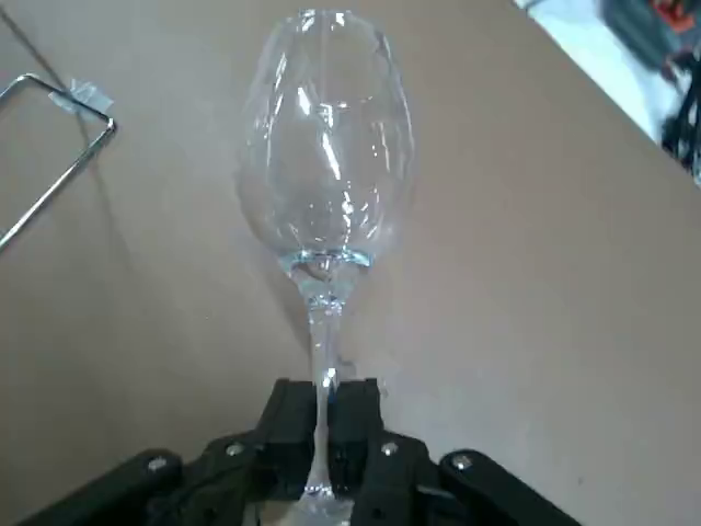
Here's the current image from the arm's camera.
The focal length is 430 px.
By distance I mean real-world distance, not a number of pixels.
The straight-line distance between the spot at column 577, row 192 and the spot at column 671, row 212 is 0.075 m.
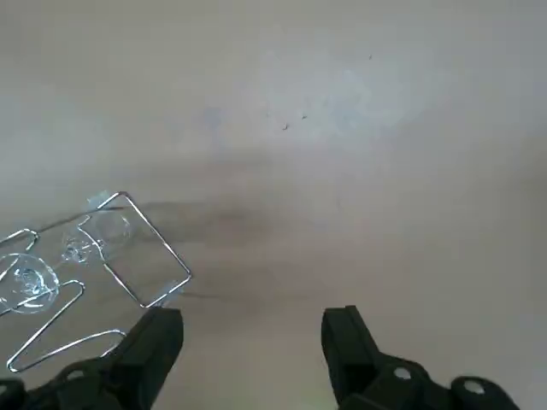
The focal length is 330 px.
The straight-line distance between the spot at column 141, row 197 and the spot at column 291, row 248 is 0.279 m.
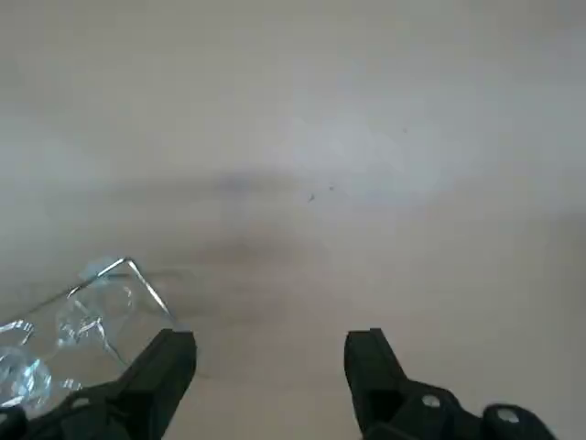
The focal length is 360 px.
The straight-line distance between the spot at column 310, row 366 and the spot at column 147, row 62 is 0.535 m.
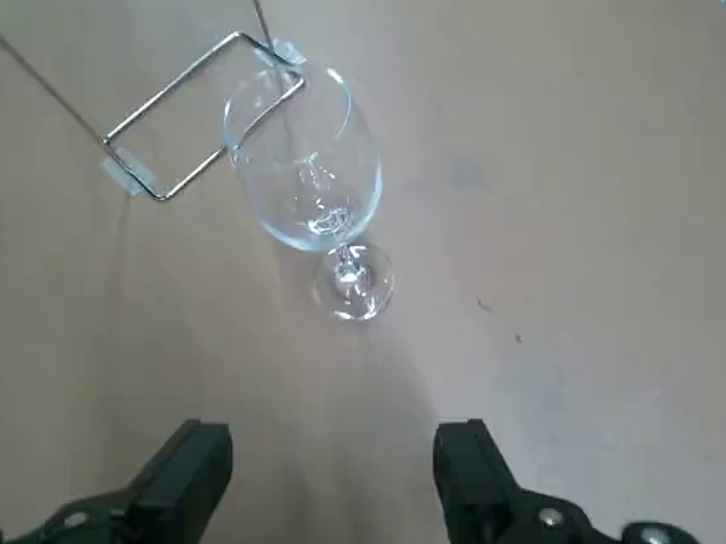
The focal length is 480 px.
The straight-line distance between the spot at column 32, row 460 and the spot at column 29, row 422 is 0.031 m.
